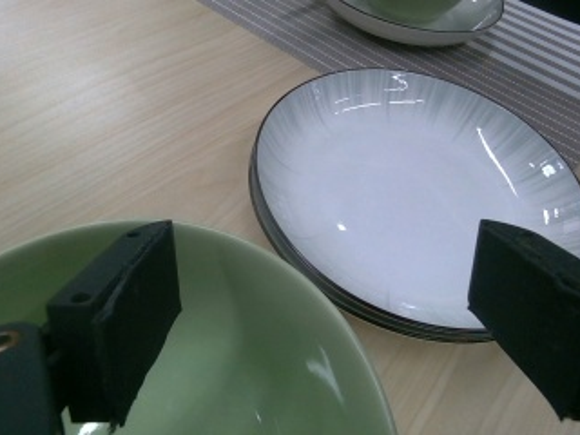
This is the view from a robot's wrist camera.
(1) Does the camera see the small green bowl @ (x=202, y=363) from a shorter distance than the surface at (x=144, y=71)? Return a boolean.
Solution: True
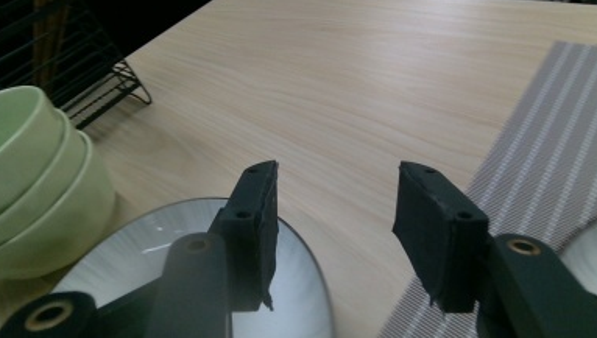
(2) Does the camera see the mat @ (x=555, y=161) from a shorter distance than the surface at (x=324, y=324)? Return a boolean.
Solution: False
